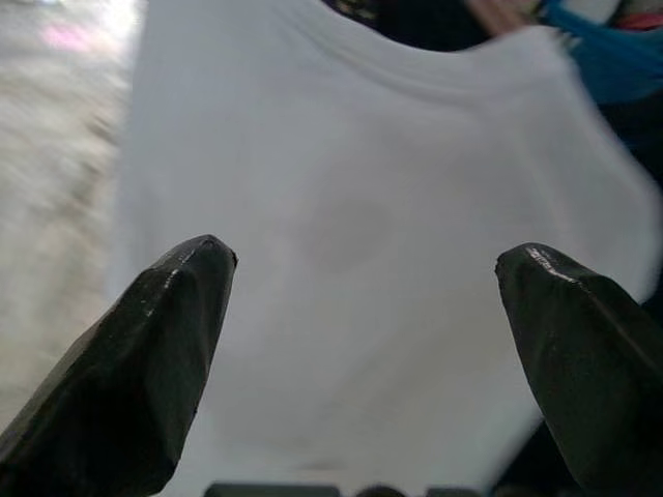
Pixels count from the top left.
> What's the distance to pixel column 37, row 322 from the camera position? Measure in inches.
32.8 in.
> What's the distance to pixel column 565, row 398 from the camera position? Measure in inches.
3.0 in.
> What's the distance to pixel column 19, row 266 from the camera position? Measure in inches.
34.1 in.
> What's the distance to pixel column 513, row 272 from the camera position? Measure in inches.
3.7 in.
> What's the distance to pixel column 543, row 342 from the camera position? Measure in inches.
3.3 in.
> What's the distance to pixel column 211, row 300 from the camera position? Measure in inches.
3.5 in.
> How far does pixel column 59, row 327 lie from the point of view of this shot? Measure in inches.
32.8 in.
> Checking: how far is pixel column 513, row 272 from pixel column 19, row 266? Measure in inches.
40.6 in.
